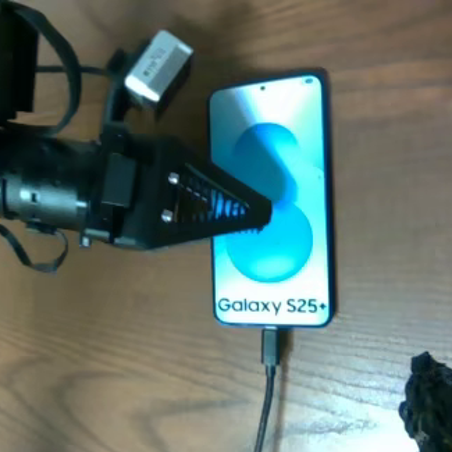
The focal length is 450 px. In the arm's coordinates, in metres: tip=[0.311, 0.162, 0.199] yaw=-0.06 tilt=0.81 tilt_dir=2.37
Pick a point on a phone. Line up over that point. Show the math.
Phone: at (269, 116)
Where the gripper would land: (391, 328)
Error right in the image ≈ -0.068 m
Error up in the image ≈ 0.135 m
Image right, in the arm's axes = (cos(yaw), sin(yaw)) = (cos(-0.06), sin(-0.06)) = (0.998, -0.060)
Image up, in the arm's axes = (-sin(yaw), cos(yaw)) = (0.060, 0.998)
Move = error right × image right + error up × image up = -0.068 × (0.998, -0.060) + 0.135 × (0.060, 0.998) = (-0.060, 0.139) m
Target = tip + move = (0.311, 0.162) + (-0.060, 0.139) = (0.251, 0.301) m
Distance to move = √((-0.060)² + 0.139²) = 0.151 m
Lined up before moving (within 0.02 m)? 0.151 ≥ 0.02, so no
